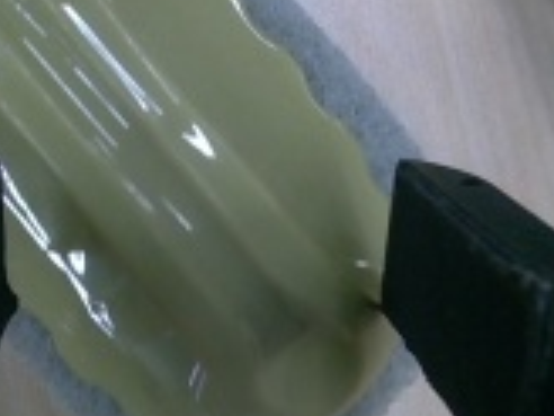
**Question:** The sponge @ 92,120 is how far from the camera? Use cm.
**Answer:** 10.0 centimetres from the camera.

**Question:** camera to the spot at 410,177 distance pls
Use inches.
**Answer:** 3.9 inches or so.

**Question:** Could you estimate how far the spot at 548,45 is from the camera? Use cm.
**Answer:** It's about 16.4 centimetres away.

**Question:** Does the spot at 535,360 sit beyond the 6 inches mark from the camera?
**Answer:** no

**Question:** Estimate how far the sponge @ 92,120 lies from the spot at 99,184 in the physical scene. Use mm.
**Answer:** Just about 9 millimetres.

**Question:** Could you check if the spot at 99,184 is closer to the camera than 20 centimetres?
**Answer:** yes

